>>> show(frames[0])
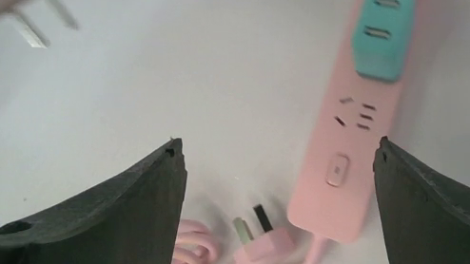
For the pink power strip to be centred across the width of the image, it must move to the left.
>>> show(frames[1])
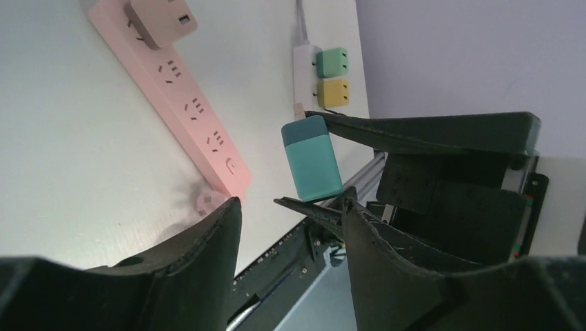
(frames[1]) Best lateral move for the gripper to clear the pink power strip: right.
